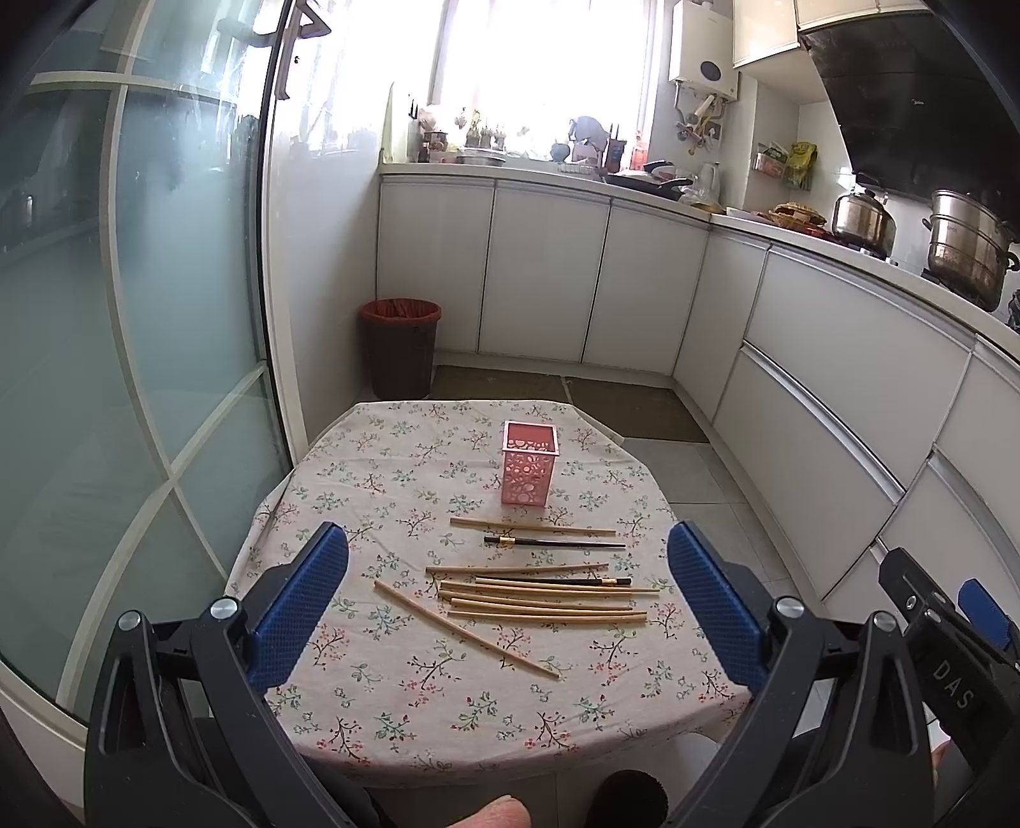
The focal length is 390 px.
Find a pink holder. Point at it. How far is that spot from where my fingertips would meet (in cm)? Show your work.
Where the fingertips would meet: at (510, 519), depth ≈ 13.1 cm
Pink holder: at (530, 463), depth ≈ 54.4 cm
Ahead = object depth - fingertip depth = 54.4 - 13.1 = 41.3 cm
Right of the fingertips ≈ 2.7 cm
Down from the fingertips ≈ 3.0 cm
Total distance = √(ahead² + right² + down²) = √(41.3² + 2.7² + 3.0²) = 41.5 cm
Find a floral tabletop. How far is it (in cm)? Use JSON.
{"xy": [396, 695], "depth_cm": 31.3}
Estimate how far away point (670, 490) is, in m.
1.064
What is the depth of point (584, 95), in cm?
146.0
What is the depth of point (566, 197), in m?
1.186
